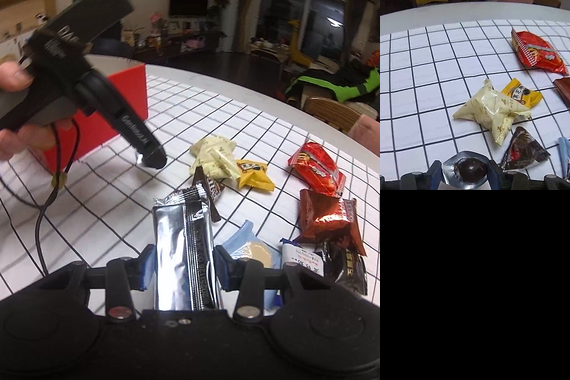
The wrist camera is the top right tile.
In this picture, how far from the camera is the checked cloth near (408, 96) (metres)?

0.249 metres

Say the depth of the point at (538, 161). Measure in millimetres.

187 millimetres

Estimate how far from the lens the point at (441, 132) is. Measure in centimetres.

22.0 centimetres

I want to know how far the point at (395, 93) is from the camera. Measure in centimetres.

24.8 centimetres

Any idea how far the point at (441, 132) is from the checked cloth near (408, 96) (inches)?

3.0 inches

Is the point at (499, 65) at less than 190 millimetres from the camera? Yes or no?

no

